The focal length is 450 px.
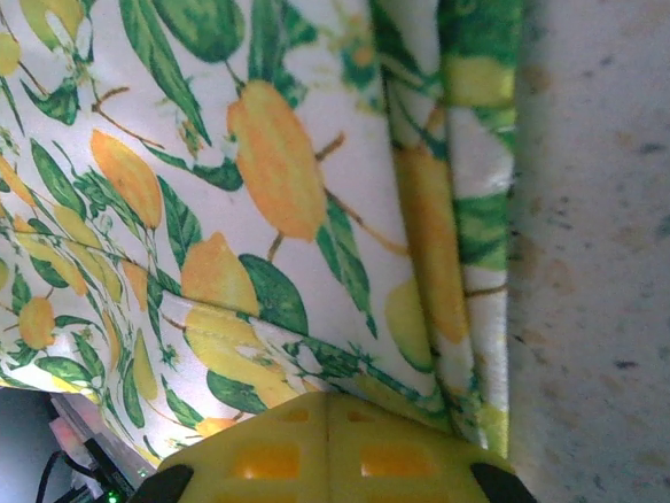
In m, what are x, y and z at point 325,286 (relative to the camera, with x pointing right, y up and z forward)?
(-0.002, -0.006, 0.072)

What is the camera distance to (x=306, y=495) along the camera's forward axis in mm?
56

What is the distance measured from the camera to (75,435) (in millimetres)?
537

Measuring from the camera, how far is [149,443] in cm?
14.3

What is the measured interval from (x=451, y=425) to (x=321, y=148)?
4.7cm

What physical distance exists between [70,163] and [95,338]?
7.9 centimetres

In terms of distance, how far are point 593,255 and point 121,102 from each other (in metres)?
0.08

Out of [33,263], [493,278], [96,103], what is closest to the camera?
[493,278]

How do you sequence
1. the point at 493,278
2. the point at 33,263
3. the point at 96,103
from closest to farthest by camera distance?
the point at 493,278 < the point at 96,103 < the point at 33,263

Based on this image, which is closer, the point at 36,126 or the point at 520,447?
the point at 520,447

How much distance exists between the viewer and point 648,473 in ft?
0.17

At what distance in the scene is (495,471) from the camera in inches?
2.42

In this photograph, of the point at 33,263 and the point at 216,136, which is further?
the point at 33,263

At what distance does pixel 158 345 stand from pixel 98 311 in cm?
5.5

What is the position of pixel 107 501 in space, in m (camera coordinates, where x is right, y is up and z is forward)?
(-0.228, -0.250, 0.442)

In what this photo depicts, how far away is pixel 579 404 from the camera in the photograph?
55mm

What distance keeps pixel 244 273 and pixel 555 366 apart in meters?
0.05

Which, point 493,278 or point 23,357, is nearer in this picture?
point 493,278

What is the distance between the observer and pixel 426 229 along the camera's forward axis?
56mm

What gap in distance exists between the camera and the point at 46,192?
0.438 feet

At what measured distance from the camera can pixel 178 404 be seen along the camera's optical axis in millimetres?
123

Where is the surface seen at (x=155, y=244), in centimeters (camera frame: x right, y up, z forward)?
(-4.1, 0.2, 10.2)
